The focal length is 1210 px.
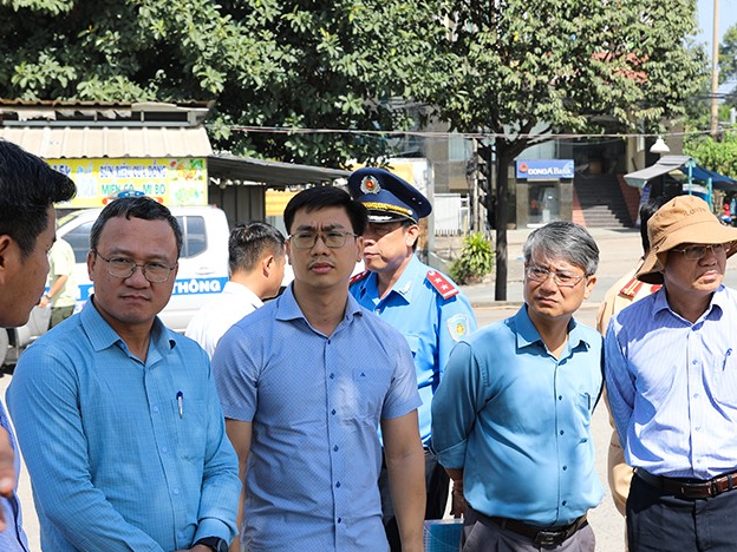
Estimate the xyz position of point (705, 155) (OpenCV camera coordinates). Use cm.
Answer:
(1446, -519, 5120)

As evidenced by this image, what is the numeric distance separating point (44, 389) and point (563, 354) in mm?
1686

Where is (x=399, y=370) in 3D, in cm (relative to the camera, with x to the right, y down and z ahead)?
(10, 29, 366)

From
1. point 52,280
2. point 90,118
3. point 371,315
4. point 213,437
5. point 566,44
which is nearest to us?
point 213,437

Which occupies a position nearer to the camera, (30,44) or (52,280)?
(52,280)

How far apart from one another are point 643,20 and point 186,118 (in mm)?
14962

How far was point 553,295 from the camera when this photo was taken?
12.5 feet

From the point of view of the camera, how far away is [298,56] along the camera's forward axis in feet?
61.0

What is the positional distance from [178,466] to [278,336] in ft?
1.99

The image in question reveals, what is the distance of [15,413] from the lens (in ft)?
9.88

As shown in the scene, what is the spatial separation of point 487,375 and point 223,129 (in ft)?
50.8

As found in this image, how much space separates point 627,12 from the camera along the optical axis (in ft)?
85.9

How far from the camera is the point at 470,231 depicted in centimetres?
4063

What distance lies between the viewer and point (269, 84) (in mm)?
18500

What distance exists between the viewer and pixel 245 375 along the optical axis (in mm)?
3481

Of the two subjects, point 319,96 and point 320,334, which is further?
point 319,96

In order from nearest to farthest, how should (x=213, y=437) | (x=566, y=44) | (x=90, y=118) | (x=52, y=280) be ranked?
(x=213, y=437) < (x=52, y=280) < (x=90, y=118) < (x=566, y=44)

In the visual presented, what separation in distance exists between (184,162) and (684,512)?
1470cm

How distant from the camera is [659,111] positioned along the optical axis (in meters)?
35.1

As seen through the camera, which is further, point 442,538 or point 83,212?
point 83,212

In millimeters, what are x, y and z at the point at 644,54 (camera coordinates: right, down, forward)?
(6624, -5319, 28730)

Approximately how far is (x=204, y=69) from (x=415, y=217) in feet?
45.1

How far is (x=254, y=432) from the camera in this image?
3.55 meters
